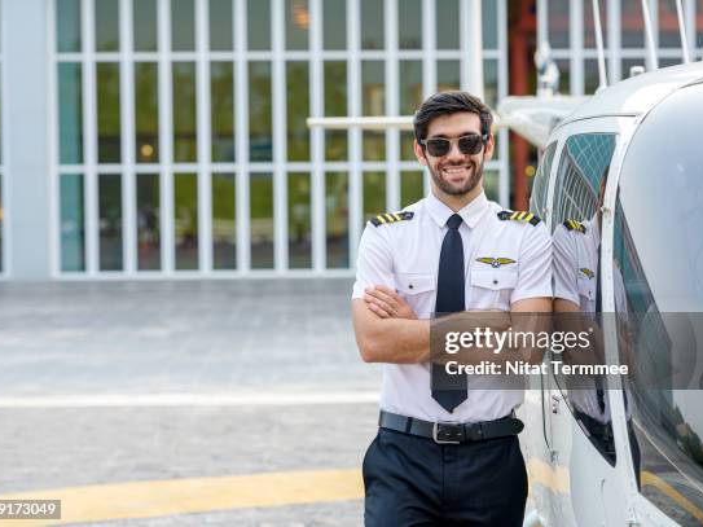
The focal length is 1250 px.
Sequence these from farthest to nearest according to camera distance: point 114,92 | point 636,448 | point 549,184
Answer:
point 114,92, point 549,184, point 636,448

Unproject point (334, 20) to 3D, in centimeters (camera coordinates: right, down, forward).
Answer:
(-34, -495, 2539)

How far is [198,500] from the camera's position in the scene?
6.88m

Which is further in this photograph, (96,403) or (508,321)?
(96,403)

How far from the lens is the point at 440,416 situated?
10.8 ft

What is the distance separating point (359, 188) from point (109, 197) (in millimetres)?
5035

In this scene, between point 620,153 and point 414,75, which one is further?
point 414,75

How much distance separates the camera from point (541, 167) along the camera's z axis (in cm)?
414

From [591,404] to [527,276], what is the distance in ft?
1.20

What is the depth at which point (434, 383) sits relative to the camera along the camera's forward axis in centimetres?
327

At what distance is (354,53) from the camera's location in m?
25.3

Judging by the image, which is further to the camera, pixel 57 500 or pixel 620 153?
pixel 57 500

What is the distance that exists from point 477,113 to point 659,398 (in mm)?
913

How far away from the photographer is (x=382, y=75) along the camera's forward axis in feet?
83.4

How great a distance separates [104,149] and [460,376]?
74.0ft

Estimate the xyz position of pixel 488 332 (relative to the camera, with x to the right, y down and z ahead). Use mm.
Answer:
(352, 176, 3195)

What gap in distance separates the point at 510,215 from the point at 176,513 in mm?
3782

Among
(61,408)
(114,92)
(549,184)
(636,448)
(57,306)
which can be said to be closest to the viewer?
(636,448)

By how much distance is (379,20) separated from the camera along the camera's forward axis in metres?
25.4

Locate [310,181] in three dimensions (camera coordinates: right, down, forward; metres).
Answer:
(-0.84, -1.65, 25.27)

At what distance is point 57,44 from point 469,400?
2302 cm

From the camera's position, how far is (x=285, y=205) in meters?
25.1

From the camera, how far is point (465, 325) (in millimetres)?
3196
